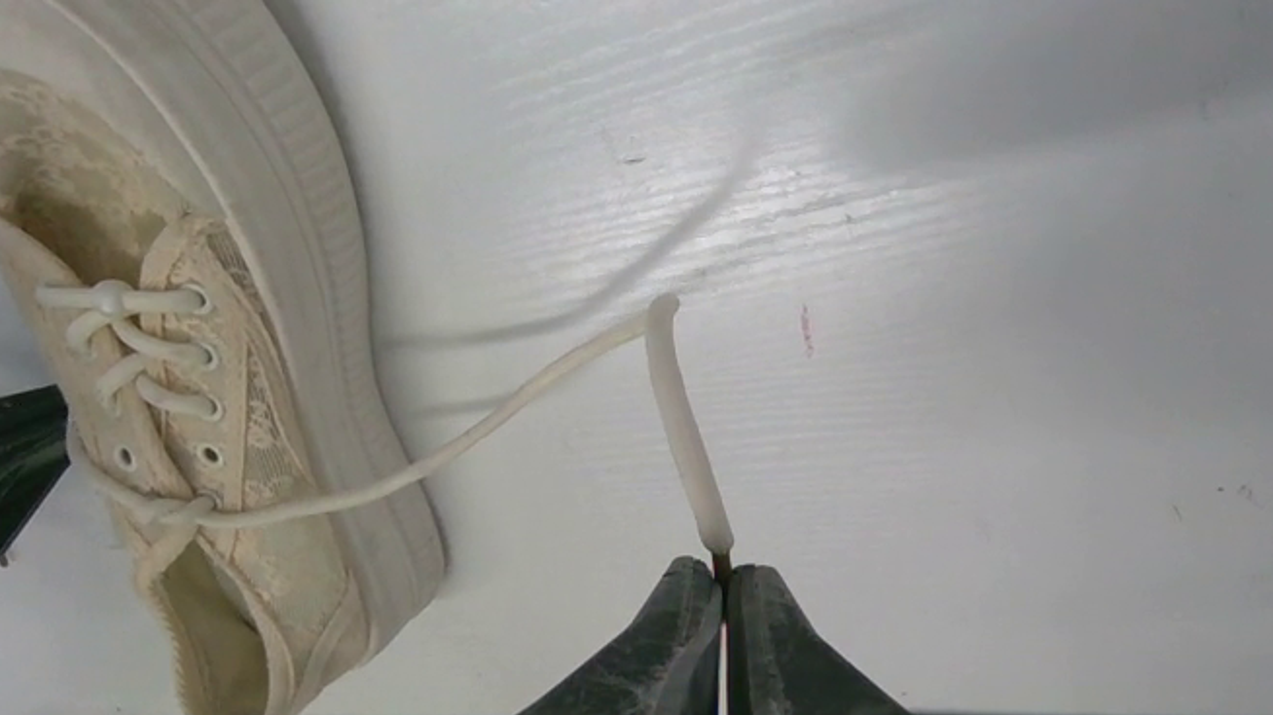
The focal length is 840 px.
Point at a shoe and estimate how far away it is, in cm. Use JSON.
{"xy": [135, 145], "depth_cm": 19.4}
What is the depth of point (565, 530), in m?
0.318
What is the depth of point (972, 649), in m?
0.313
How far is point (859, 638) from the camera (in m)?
0.321
